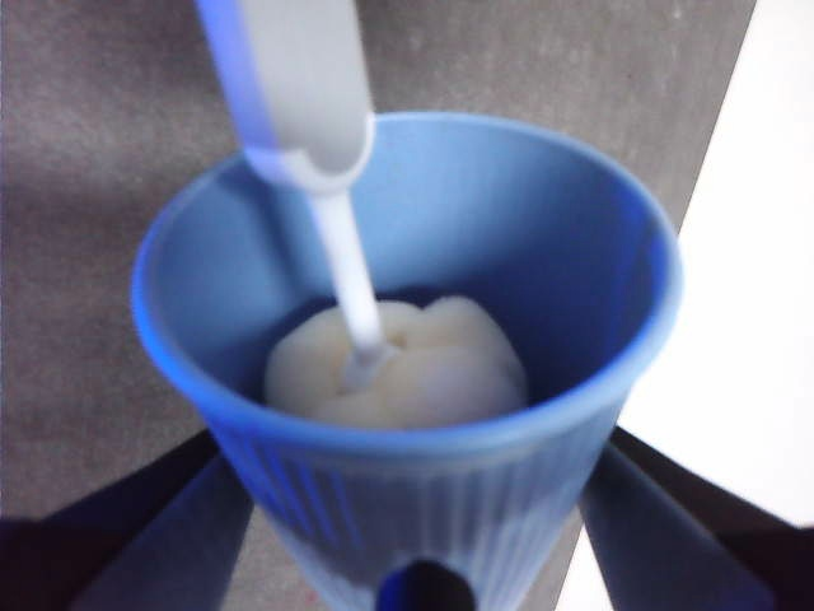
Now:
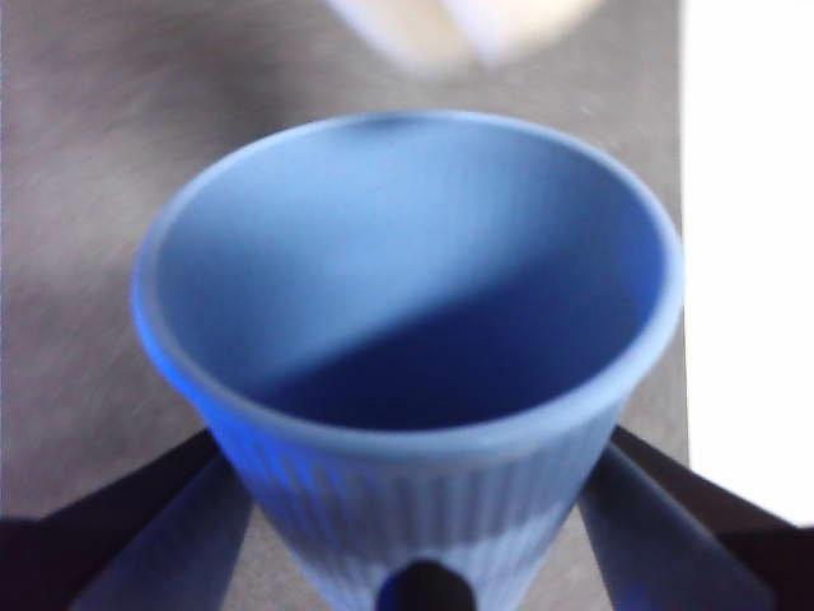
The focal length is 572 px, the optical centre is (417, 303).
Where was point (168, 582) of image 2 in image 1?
on the gripper
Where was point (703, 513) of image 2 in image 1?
on the gripper
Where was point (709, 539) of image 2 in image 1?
on the gripper
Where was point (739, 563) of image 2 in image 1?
on the gripper
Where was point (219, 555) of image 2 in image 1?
on the gripper
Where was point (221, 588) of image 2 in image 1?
on the gripper
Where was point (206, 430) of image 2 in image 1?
on the gripper
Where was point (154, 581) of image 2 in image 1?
on the gripper
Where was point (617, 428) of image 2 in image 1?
on the gripper
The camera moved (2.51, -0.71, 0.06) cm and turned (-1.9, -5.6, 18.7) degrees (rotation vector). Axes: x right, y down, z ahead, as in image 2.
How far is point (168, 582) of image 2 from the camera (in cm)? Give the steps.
In image 1: it moves with the camera, so can't triangulate
Depth ≈ 8.6 cm
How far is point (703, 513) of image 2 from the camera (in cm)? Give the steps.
In image 1: it moves with the camera, so can't triangulate
Depth ≈ 8.5 cm
